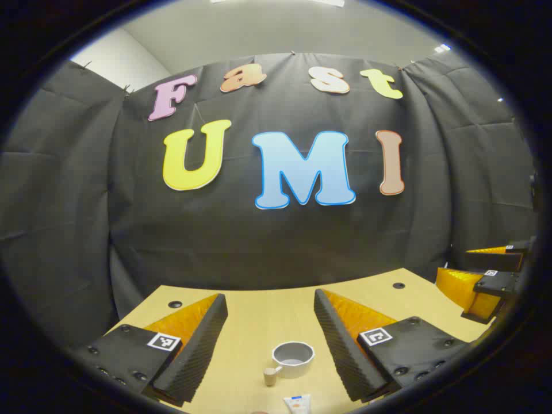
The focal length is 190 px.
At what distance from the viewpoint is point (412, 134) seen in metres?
0.765

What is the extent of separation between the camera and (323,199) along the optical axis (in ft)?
2.465

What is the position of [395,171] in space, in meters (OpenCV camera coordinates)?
(0.581, -0.196, 0.744)

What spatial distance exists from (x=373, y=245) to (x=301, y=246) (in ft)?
1.167

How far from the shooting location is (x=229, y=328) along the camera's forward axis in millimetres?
468

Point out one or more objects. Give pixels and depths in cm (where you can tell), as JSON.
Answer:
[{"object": "black cloth wall", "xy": [267, 230], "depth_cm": 74.9}, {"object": "toothpaste tube", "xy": [298, 403]}, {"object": "wooden desktop", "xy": [267, 314], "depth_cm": 55.7}, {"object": "grey cup", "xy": [293, 358]}]

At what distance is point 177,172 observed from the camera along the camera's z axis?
0.739 meters

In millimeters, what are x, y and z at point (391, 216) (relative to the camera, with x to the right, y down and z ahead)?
(564, 49, 772)

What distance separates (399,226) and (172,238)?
1.102m

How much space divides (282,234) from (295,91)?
0.807 meters

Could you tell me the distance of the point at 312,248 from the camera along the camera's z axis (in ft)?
2.482

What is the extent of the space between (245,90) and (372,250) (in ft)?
3.637

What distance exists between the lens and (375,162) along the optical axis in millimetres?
767

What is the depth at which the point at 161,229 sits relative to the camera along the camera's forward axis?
72.8cm

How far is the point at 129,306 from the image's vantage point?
2.161ft
